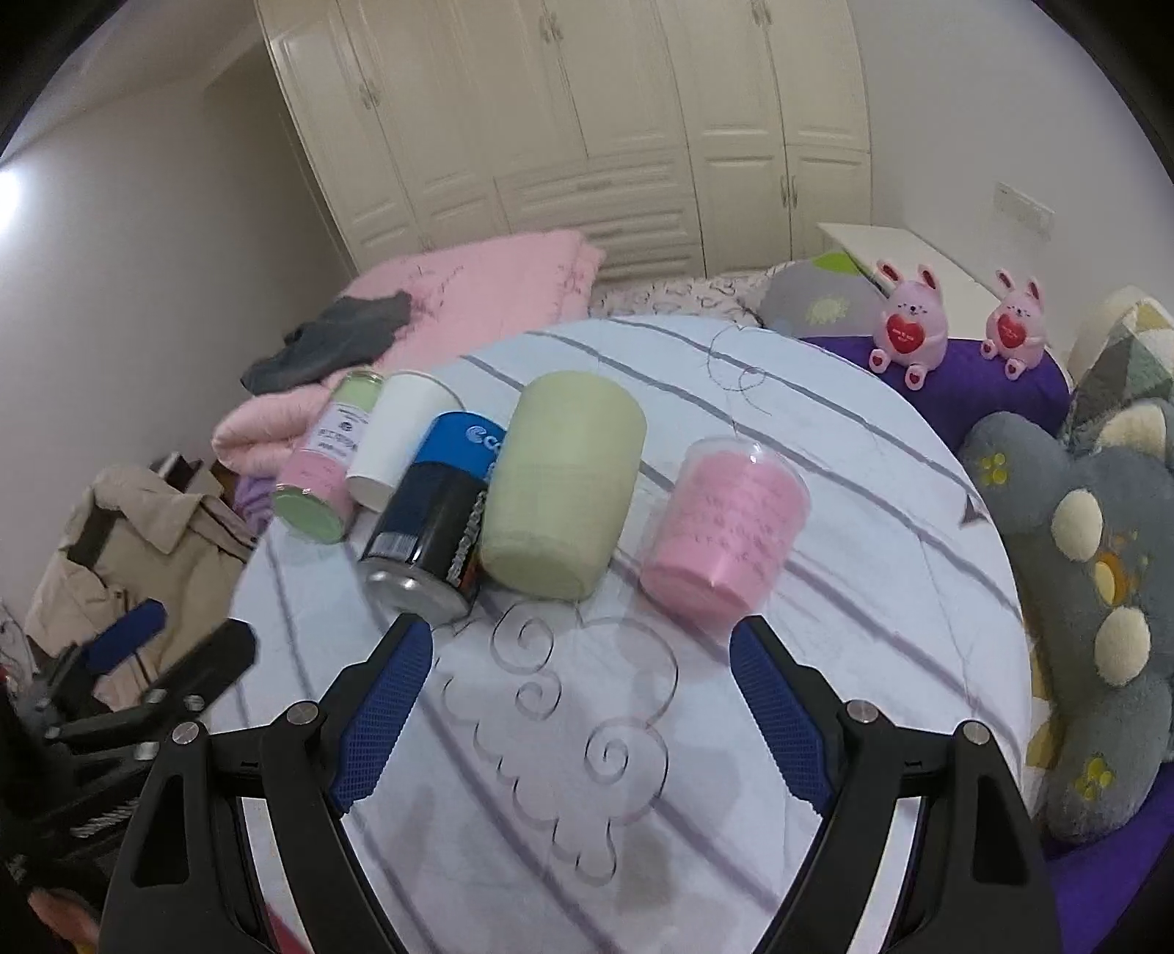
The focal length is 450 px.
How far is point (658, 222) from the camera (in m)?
1.587
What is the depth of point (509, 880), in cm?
14.2
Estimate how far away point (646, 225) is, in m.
1.603
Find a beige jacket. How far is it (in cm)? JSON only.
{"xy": [205, 544], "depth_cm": 65.2}
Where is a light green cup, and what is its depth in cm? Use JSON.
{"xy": [569, 465], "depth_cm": 21.2}
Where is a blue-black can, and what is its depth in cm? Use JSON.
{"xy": [422, 568], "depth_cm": 20.3}
